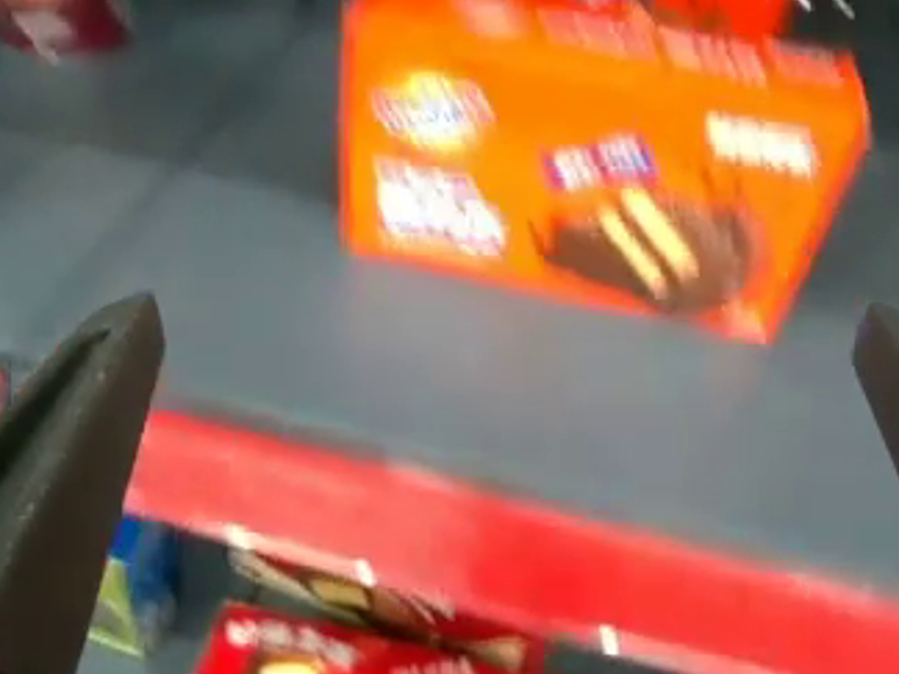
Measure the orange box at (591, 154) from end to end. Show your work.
Real size ≈ 18.2 cm
Edges: (342, 105), (837, 204)
Size in the image = √((837 − 342)² + (204 − 105)²) = 505 px
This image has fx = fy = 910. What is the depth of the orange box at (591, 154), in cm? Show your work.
Depth = focal length × real size ÷ size in the image = 910 × 18.2 ÷ 505 = 32.8 cm
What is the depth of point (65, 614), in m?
0.092
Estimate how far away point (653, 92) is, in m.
0.306
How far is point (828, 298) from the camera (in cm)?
39.4
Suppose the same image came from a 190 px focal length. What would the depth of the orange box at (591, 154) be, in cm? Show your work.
Depth = focal length × real size ÷ size in the image = 190 × 18.2 ÷ 505 = 6.8 cm
